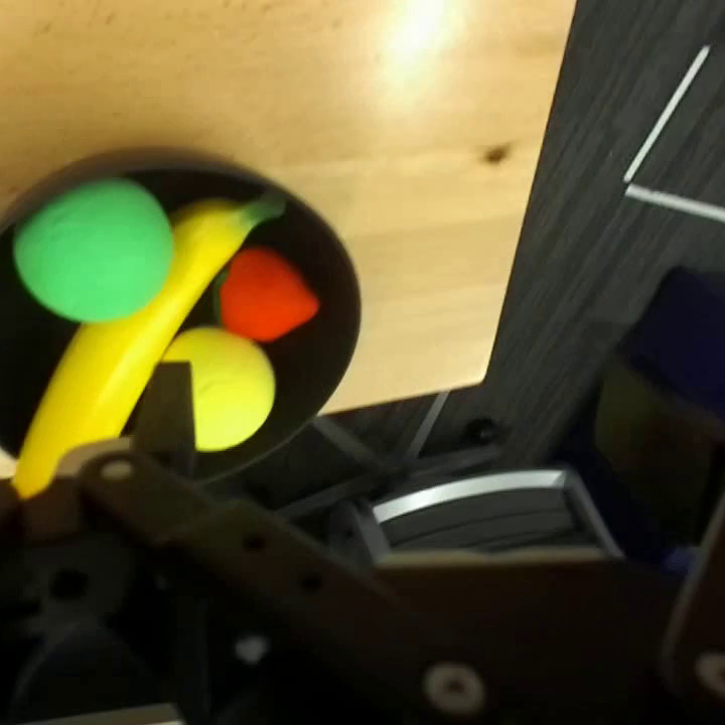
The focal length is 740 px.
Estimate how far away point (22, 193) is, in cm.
29.4
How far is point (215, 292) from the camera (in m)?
0.35
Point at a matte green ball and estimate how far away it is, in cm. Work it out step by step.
Pixel: (95, 243)
Edge pixels: (37, 299), (159, 206)
Span in pixels = √((159 - 37)² + (299 - 206)²) = 153 px
Real span ≈ 5.8 cm
Distance from the camera = focal length · real span / span in pixels = 740 · 5.8 / 153 = 28.1 cm
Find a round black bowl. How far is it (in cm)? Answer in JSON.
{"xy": [10, 335], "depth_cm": 32.9}
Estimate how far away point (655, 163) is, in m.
1.55
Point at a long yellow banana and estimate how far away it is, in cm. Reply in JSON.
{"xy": [113, 353], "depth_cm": 31.6}
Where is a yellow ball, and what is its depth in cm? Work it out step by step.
Pixel: (234, 384)
Edge pixels: (204, 327), (246, 439)
Span in pixels = √((246 - 204)² + (439 - 327)²) = 120 px
Real span ≈ 5.7 cm
Distance from the camera = focal length · real span / span in pixels = 740 · 5.7 / 120 = 35.1 cm
